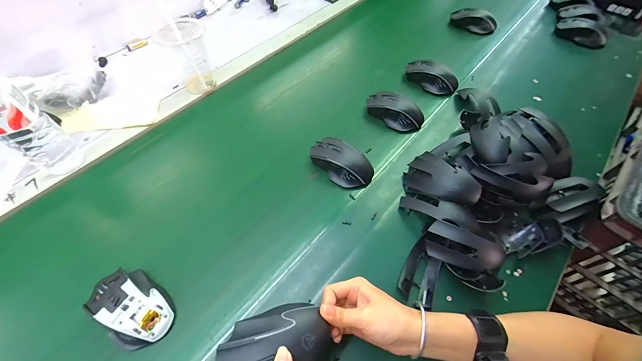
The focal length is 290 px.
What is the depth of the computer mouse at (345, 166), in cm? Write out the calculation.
Edges: (315, 143), (369, 184)
Physical size ~ 11.8 cm
Size in the image = sqrt((369 - 315)**2 + (184 - 143)**2) = 68 px
Depth = focal length * physical size / size in the image = 290 * 11.8 / 68 = 50.3 cm
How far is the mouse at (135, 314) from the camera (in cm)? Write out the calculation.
Edges: (102, 278), (161, 339)
Physical size ~ 10.9 cm
Size in the image = sqrt((161 - 102)**2 + (339 - 278)**2) = 85 px
Depth = focal length * physical size / size in the image = 290 * 10.9 / 85 = 37.2 cm
